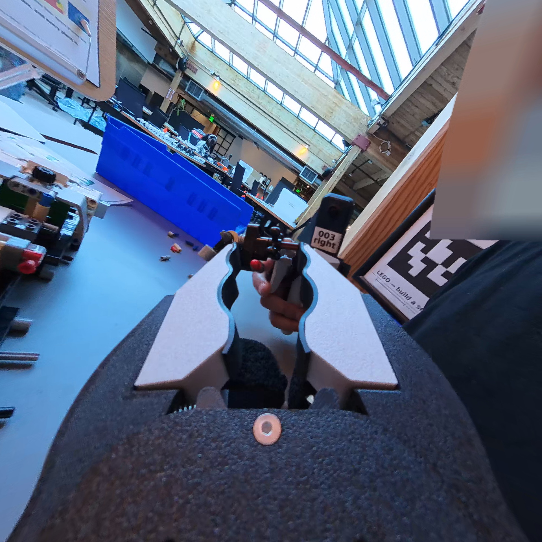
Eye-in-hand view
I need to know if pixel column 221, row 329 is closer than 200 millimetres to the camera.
yes

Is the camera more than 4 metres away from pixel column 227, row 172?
yes

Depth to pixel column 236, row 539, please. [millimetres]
The camera is 37 millimetres from pixel column 236, row 539.

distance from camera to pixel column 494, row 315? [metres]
Pixel column 494, row 315 sits about 0.220 metres away.

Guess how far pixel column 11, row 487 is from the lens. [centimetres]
About 9.3 centimetres from the camera.

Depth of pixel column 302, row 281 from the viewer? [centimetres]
It's about 10.8 centimetres away.

